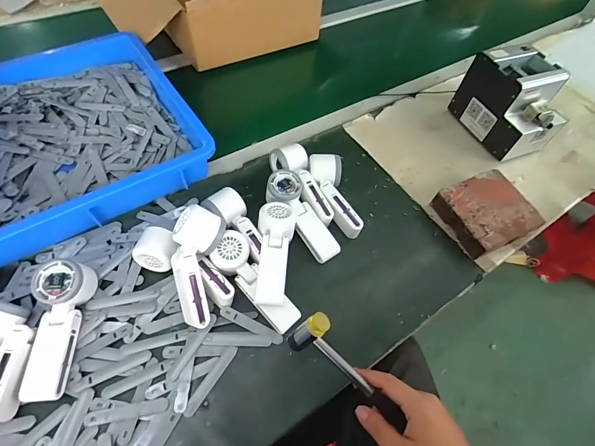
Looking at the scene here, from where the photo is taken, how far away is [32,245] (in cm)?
46.7

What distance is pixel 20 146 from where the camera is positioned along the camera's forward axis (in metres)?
0.55

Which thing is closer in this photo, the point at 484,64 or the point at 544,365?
the point at 484,64

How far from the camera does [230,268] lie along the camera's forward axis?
47.6cm

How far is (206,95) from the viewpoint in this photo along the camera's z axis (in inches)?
31.61

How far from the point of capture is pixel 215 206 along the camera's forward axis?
516 millimetres

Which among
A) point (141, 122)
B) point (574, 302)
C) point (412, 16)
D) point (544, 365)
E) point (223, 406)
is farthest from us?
point (412, 16)

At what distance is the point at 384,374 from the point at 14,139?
2.213 feet

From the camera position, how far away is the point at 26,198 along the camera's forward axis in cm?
51.6

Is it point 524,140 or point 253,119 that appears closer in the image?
point 524,140

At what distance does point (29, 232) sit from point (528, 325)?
1.57 metres

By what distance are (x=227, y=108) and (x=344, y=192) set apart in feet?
1.35

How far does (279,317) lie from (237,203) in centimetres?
19.1

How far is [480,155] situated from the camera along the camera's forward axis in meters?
0.68

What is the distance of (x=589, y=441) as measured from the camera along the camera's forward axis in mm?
1009

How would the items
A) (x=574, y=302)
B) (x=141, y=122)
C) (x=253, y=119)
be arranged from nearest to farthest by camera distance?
(x=141, y=122), (x=253, y=119), (x=574, y=302)

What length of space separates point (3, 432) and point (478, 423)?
1388 millimetres

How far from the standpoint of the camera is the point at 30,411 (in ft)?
1.31

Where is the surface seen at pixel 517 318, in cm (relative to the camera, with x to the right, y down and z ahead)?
(88.1, 38.2, 131.4)

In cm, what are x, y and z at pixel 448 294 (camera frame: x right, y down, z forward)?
(23.3, 11.2, 50.8)

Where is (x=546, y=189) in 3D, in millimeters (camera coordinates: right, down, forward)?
(494, -66, 651)

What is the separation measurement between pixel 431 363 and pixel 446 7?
169.5 centimetres

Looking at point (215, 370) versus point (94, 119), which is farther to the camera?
point (94, 119)
